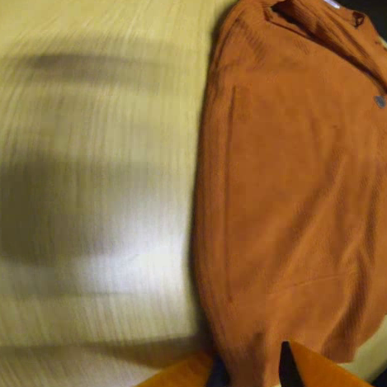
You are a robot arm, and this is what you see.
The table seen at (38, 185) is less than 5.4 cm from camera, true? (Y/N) N
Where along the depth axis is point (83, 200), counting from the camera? around 12.0 cm
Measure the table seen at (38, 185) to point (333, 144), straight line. around 22.2 cm
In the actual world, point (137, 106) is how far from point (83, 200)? around 6.4 cm
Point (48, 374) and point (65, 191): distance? around 10.7 cm
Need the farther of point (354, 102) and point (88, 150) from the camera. point (354, 102)
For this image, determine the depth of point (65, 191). around 11.7 cm
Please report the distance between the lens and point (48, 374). around 9.2 cm
